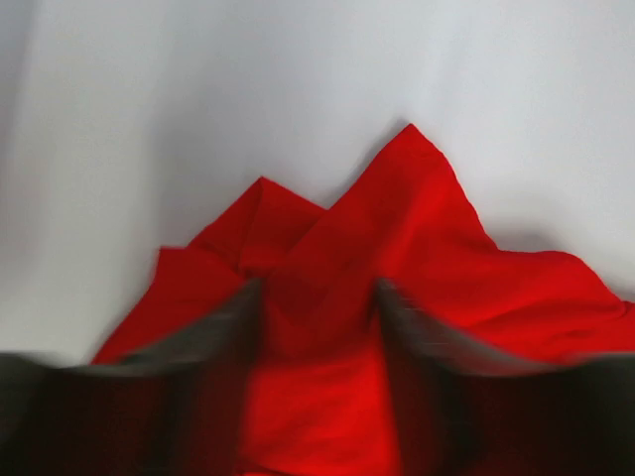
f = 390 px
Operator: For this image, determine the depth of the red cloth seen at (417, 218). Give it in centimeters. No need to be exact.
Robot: 16 cm
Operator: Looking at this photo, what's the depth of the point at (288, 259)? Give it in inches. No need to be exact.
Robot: 6 in
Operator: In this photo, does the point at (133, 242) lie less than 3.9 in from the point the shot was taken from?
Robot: No
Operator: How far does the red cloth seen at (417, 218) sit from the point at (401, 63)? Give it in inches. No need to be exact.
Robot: 3 in
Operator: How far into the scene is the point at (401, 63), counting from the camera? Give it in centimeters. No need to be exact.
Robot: 17 cm
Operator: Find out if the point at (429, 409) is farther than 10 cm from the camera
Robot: No
